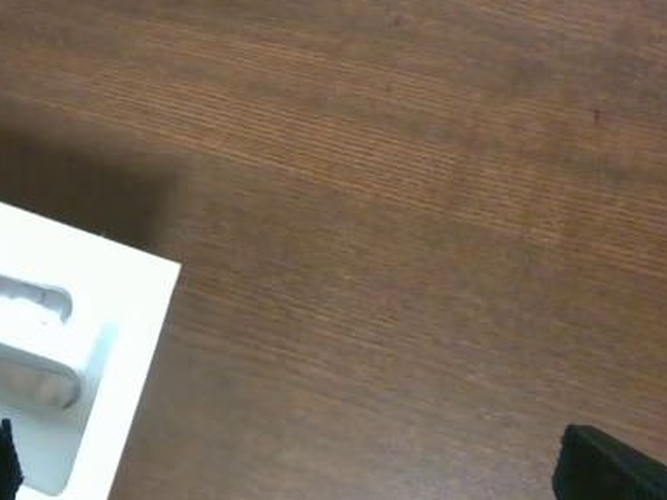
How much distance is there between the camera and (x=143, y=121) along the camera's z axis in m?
0.291

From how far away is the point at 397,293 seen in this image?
0.289 meters

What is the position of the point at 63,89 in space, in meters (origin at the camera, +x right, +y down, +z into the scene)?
(-0.146, -0.087, 0.291)

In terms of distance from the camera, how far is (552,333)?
0.289 m

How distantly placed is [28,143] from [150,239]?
0.282 feet

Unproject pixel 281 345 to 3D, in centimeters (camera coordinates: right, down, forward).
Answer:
(-2.7, 4.9, 28.7)

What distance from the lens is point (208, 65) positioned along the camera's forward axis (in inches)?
11.54

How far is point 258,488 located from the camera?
283 mm

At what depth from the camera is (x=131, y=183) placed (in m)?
0.290

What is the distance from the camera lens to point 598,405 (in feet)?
0.944

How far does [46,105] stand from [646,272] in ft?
1.052

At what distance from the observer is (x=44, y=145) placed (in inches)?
11.40

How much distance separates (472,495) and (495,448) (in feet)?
0.084

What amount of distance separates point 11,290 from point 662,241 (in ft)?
1.088

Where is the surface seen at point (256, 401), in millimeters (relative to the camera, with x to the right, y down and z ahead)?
(-39, 77, 285)

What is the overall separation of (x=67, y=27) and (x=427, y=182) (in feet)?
0.691

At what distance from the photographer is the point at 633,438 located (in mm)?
287

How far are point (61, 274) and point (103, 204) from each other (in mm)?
42
